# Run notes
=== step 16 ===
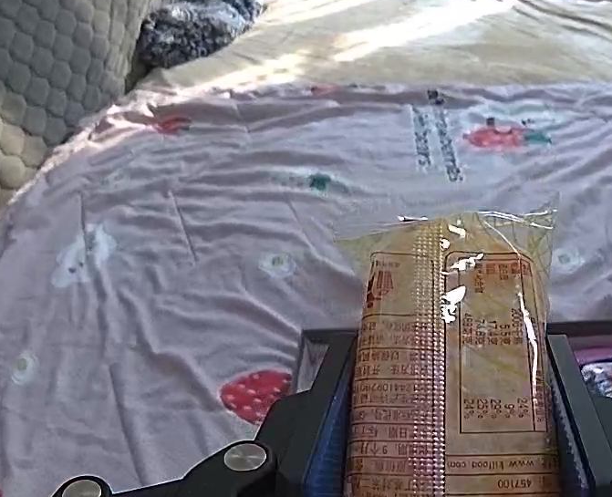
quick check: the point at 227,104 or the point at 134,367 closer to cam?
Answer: the point at 134,367
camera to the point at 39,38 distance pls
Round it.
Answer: 32 inches
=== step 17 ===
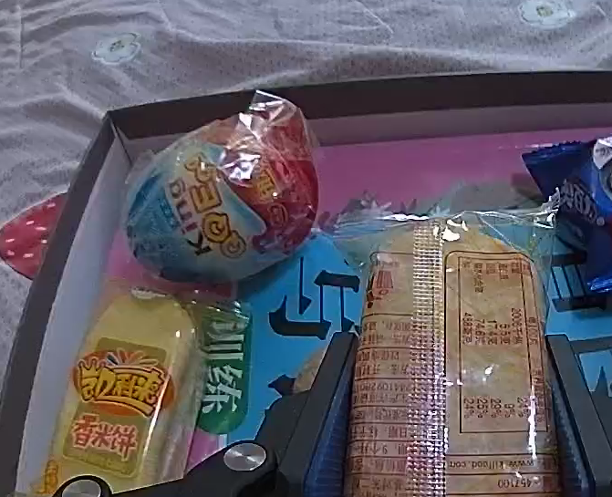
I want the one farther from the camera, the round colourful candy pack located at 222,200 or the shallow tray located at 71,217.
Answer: the shallow tray
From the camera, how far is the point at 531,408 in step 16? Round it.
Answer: 4 inches
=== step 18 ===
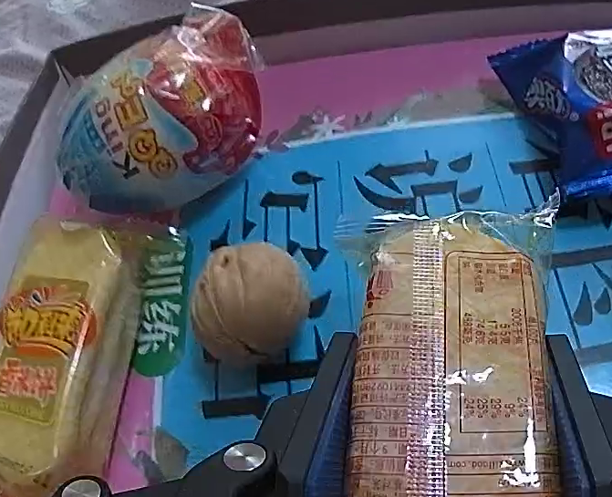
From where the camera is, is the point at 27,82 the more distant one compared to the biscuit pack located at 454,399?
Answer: yes
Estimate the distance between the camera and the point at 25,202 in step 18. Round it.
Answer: 8 inches
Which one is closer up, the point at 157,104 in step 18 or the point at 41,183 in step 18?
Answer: the point at 157,104 in step 18
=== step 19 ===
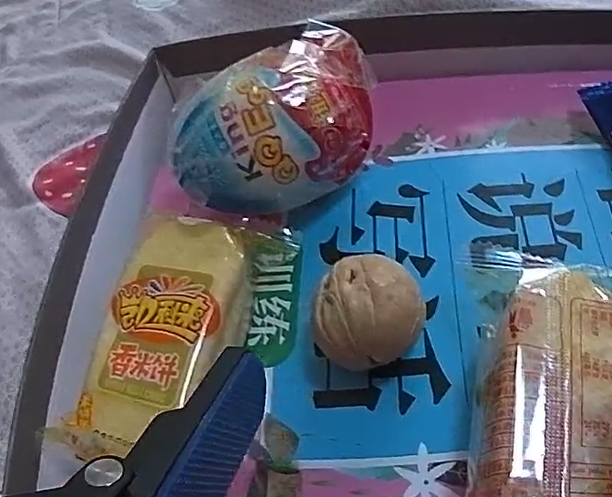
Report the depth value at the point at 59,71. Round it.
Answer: 12 inches
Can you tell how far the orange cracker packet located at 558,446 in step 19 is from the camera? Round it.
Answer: 4 inches
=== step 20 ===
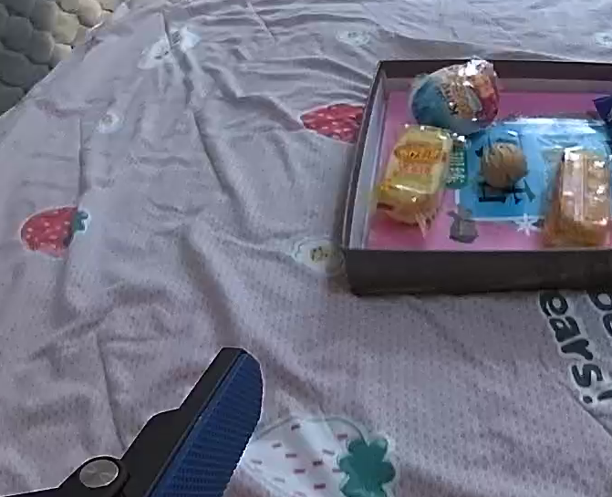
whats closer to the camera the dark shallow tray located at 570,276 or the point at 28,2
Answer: the dark shallow tray located at 570,276
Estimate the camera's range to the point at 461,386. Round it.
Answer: 11 inches
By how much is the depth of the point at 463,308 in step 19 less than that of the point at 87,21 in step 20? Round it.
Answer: 25 inches
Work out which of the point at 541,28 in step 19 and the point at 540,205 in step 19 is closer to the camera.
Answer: the point at 540,205 in step 19
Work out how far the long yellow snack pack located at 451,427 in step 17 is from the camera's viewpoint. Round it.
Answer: 4 inches
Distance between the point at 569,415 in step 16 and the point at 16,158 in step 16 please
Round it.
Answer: 34 inches
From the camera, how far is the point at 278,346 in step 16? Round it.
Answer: 18 inches
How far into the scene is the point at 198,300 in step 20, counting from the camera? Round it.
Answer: 13 inches
